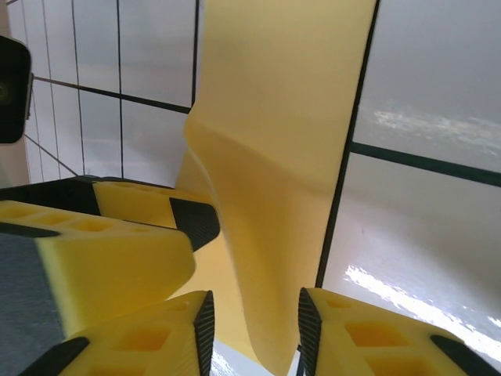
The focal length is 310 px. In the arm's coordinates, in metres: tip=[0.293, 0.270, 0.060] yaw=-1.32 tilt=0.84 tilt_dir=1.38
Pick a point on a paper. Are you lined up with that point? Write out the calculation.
Paper: at (282, 117)
Where the gripper would land, going straight down: (340, 262)
Gap right in the picture ≈ -0.028 m
Gap up in the picture ≈ 0.060 m
Picture right, in the arm's axes = (cos(yaw), sin(yaw)) = (cos(-1.32), sin(-1.32)) = (0.248, -0.969)
Picture up, in the arm's axes = (-sin(yaw), cos(yaw)) = (0.969, 0.248)
Move = gap right * picture right + gap up * picture up = -0.028 * (0.248, -0.969) + 0.060 * (0.969, 0.248) = (0.051, 0.042) m
New position = tip + move = (0.293, 0.270) + (0.051, 0.042) = (0.344, 0.312) m
Length of the move = sqrt(0.051^2 + 0.042^2) = 0.066 m
Lined up (within 0.02 m)? 0.066 >= 0.02, so no
